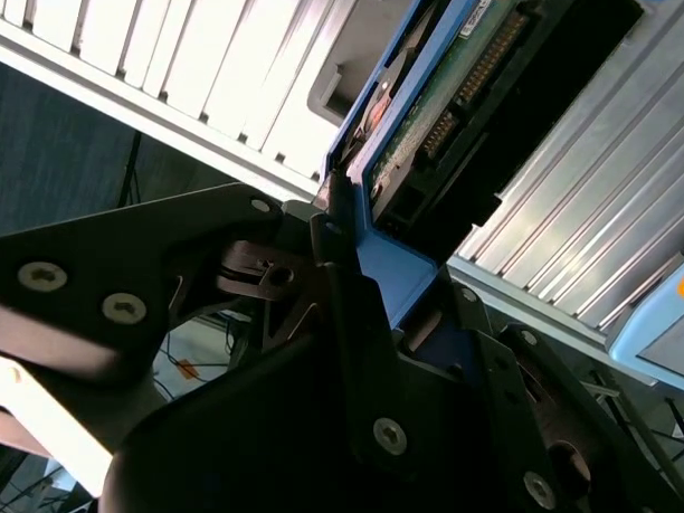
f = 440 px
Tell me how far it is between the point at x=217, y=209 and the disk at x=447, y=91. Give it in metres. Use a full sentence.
A straight line from the point at x=217, y=209 to the disk at x=447, y=91 would be 0.067 m long.
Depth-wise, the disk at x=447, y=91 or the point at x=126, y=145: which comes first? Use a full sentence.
The nearer to the camera, of the disk at x=447, y=91 and the point at x=126, y=145, is the disk at x=447, y=91.
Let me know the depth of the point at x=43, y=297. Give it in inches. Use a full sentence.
The camera is separated from the point at x=43, y=297 by 2.6 in.
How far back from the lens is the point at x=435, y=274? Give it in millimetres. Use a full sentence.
The point at x=435, y=274 has a depth from the camera of 128 mm.
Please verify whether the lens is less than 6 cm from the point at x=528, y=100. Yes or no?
No.
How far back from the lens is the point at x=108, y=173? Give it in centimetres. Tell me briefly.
The point at x=108, y=173 is at a depth of 129.3 cm.
